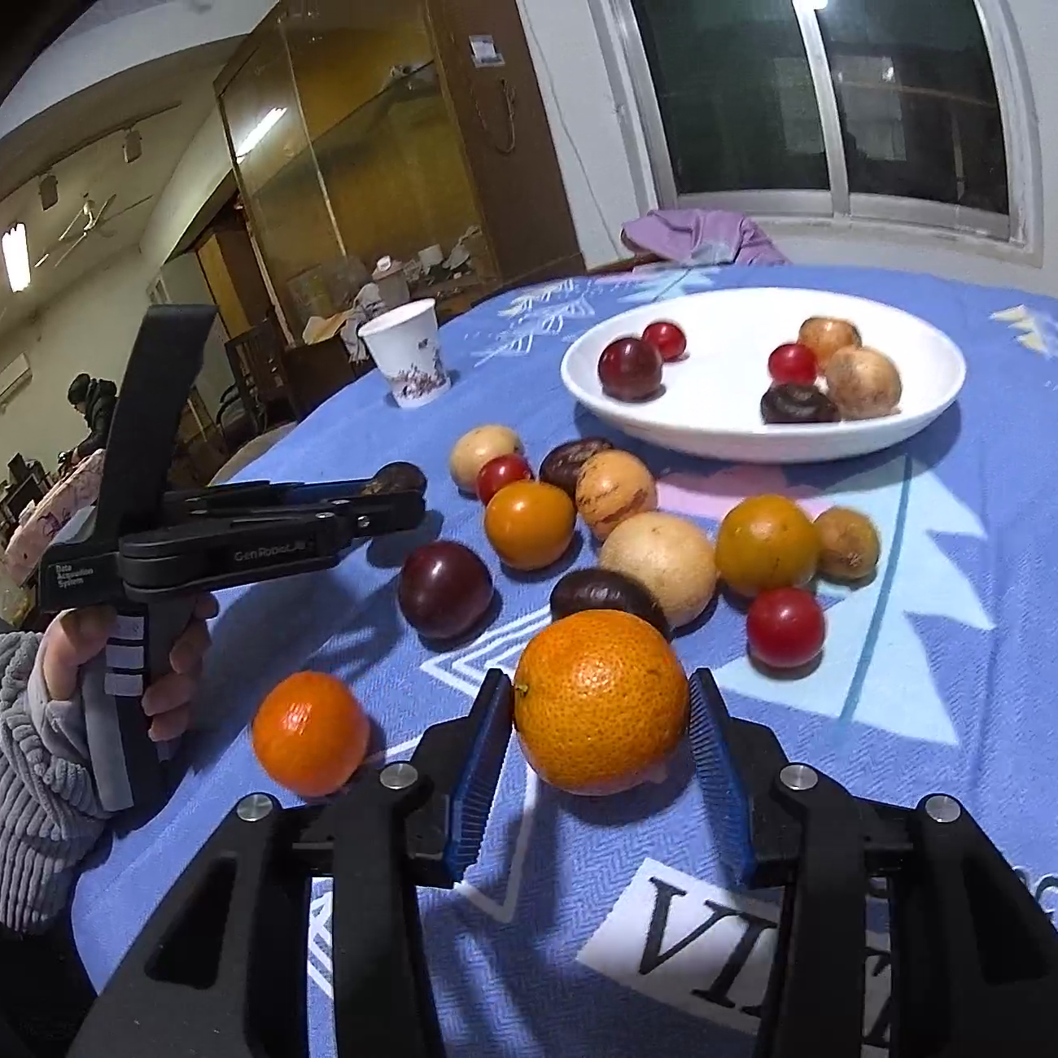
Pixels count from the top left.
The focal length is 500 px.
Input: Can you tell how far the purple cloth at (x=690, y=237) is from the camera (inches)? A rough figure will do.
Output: About 39 inches
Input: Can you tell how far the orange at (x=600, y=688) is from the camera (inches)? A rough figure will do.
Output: About 4 inches
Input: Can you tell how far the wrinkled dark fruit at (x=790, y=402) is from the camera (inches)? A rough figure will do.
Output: About 9 inches
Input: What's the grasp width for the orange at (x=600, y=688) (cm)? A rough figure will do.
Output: About 4 centimetres
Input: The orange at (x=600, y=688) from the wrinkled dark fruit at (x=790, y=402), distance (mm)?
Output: About 177 millimetres
